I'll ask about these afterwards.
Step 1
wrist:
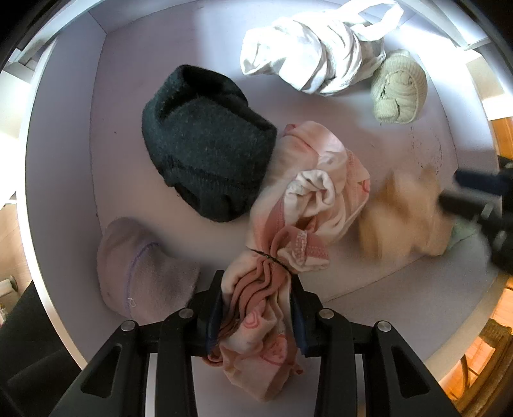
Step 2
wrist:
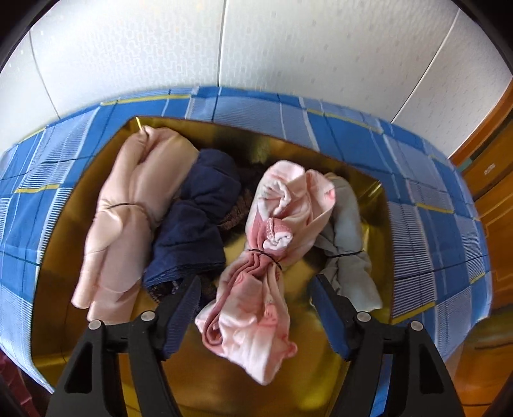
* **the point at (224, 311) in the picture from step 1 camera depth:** 3.7 inches
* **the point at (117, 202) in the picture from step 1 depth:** 5.4 inches
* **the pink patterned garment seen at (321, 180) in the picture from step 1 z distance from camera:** 3.7 inches
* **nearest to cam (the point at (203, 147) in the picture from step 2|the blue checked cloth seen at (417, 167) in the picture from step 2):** the point at (203, 147) in the picture from step 2
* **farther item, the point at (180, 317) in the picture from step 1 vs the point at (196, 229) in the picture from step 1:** the point at (196, 229) in the picture from step 1
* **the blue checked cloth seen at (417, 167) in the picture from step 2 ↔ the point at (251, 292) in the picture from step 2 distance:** 15.8 inches
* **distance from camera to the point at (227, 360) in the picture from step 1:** 3.3 inches
